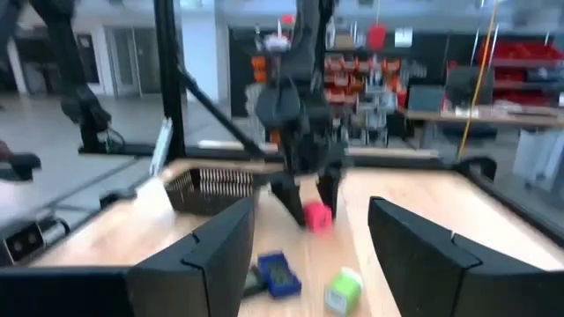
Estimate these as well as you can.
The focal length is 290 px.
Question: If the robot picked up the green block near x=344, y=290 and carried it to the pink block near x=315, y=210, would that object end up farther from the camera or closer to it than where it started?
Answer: farther

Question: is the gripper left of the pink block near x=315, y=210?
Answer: yes

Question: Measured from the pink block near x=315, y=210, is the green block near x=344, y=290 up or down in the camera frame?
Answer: down

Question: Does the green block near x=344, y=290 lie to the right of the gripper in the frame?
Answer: yes

